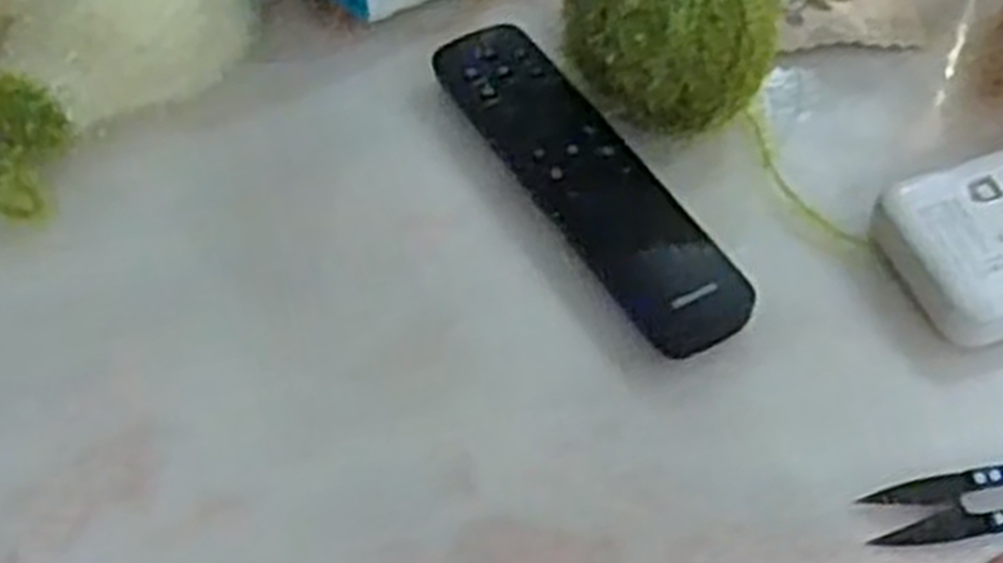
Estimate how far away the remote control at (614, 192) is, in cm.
44.4
